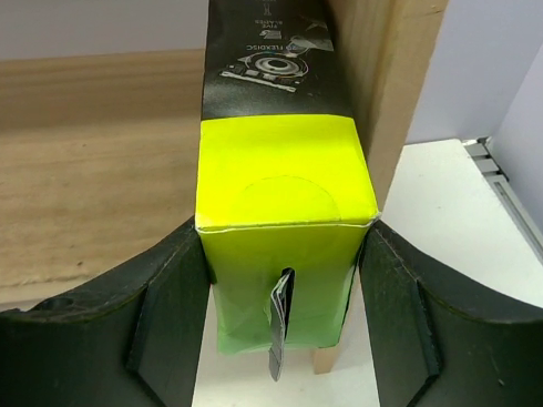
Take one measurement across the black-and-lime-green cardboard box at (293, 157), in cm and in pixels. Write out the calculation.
Actual span ~ 5.1 cm
Edge pixels: (200, 155), (364, 160)
Span in the image = sqrt((364 - 200)**2 + (160 - 155)**2) = 164 px
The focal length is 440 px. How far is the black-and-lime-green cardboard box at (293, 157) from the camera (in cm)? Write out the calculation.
Distance = focal length * actual span / span in the image = 440 * 5.1 / 164 = 13.7 cm
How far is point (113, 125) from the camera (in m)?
0.29
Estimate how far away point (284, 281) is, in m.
0.14
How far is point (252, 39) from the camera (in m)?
0.18
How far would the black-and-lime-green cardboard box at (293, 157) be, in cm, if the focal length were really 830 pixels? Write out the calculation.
Distance = focal length * actual span / span in the image = 830 * 5.1 / 164 = 25.8 cm
